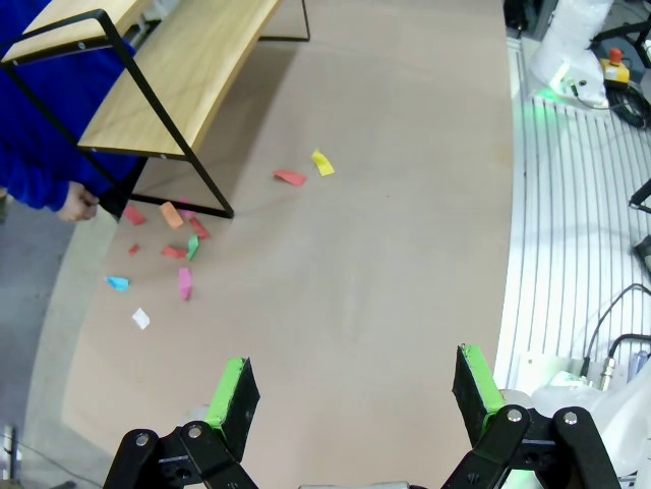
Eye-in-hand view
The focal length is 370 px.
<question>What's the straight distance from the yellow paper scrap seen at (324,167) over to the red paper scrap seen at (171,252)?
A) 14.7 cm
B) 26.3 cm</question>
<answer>B) 26.3 cm</answer>
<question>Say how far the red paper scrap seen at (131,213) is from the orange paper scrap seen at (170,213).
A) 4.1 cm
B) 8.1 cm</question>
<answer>B) 8.1 cm</answer>
